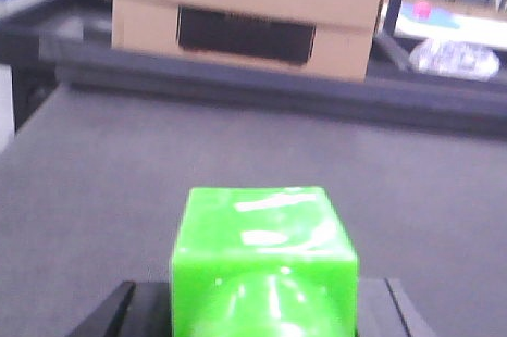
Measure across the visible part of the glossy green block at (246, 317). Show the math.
True size ~ 3.1 cm
Edge pixels: (173, 318), (356, 317)
Size in the image = sqrt((356 - 173)**2 + (318 - 317)**2) = 183 px
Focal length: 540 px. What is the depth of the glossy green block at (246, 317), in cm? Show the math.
Depth = focal length * true size / size in the image = 540 * 3.1 / 183 = 9.1 cm
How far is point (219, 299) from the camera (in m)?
0.087
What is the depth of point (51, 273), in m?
0.512
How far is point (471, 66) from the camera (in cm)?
160.1
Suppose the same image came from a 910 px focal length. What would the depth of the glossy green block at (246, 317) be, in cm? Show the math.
Depth = focal length * true size / size in the image = 910 * 3.1 / 183 = 15.4 cm
